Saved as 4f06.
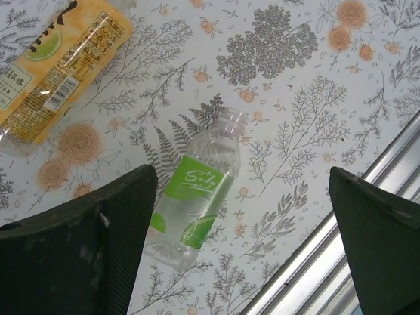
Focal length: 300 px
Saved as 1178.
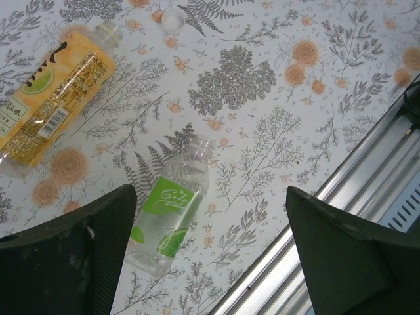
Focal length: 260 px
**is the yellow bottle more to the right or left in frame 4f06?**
left

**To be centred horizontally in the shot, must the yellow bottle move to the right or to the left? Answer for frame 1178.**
right

